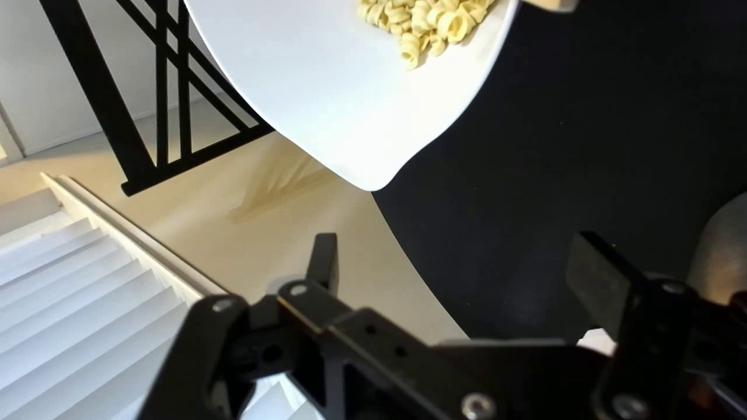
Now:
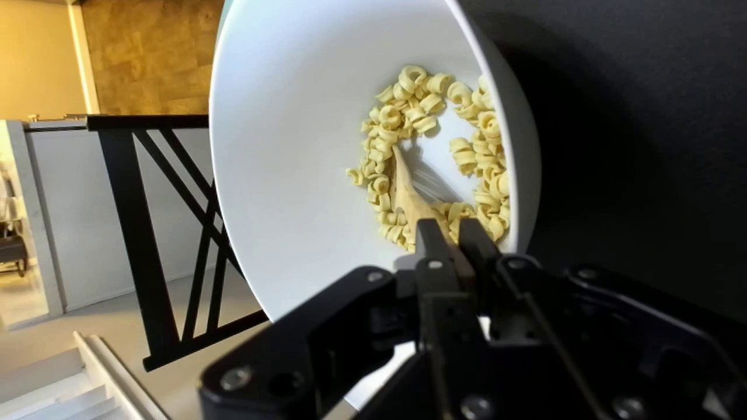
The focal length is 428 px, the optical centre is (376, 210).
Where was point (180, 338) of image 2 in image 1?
[154, 164]
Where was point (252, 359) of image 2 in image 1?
on the gripper
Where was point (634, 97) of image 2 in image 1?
out of view
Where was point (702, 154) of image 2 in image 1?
out of view
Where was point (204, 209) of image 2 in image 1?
[153, 23]
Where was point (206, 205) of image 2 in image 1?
[154, 19]
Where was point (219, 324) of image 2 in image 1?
[194, 150]
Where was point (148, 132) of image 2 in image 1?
out of view
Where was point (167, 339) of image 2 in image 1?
[142, 164]
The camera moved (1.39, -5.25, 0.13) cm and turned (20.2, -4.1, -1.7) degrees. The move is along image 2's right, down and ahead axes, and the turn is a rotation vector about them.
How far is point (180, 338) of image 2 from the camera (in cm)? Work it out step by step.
In image 1: (154, 164)
Lens distortion: small
Corrected for the turn = (154, 164) rotated by (-20.2, 4.1, 1.7) degrees = (187, 310)
Parallax in y = 310 − 338 = -28 px
Pixels from centre = 310 − 210 = 100 px
Depth = (focal length × move down − pixels from centre × move ahead) / parallax = (428 × (-5.25) − 100 × 0.13) / (-28) = (-2247 − 13) / (-28) = -2260 / (-28) = 80.7 cm
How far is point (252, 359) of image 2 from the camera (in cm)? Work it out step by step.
In image 1: it moves with the camera, so can't triangulate
Depth by eye ≈ 9.0 cm
